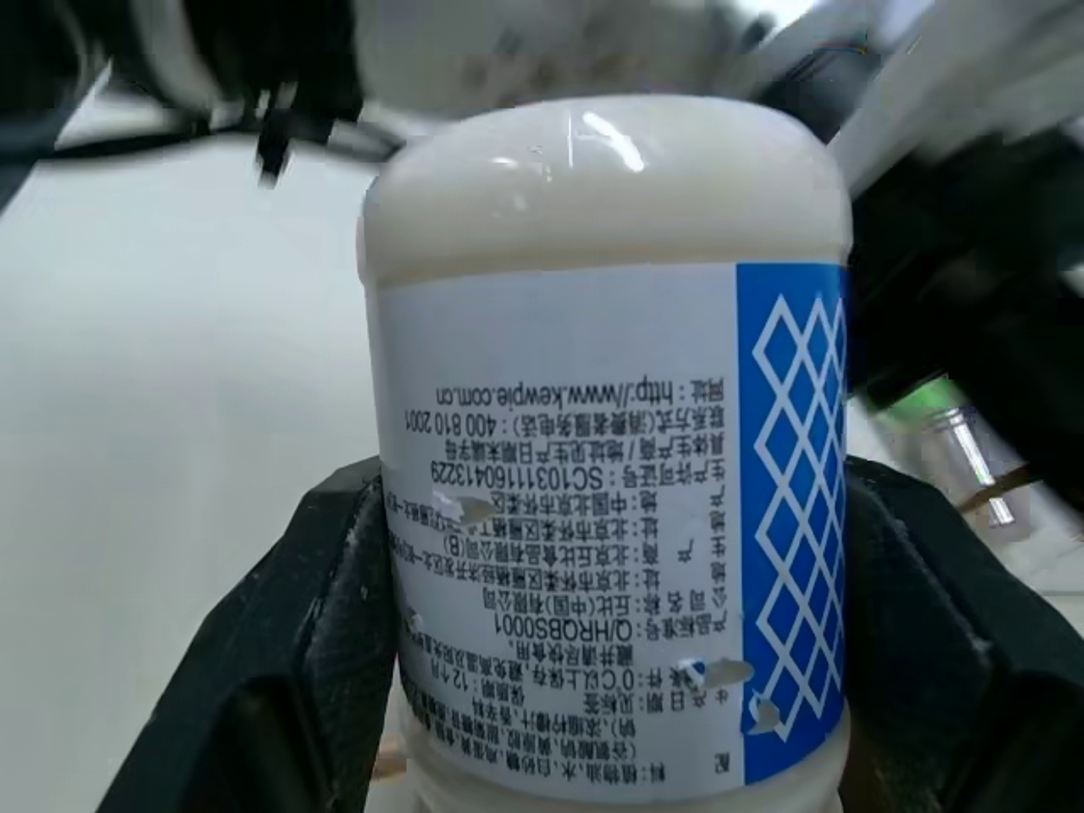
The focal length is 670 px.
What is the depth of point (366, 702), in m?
0.071
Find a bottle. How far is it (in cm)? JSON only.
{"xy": [603, 278], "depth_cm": 6.0}
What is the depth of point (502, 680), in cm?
6.6
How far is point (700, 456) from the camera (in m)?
0.061
